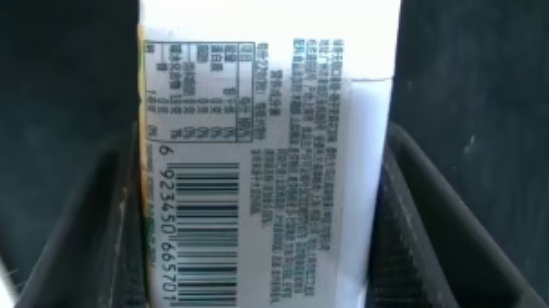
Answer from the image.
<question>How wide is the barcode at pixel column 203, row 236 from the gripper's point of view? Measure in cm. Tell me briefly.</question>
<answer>Roughly 1.1cm.</answer>
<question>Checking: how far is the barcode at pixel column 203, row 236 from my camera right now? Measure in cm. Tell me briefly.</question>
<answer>The depth is 9.7cm.</answer>
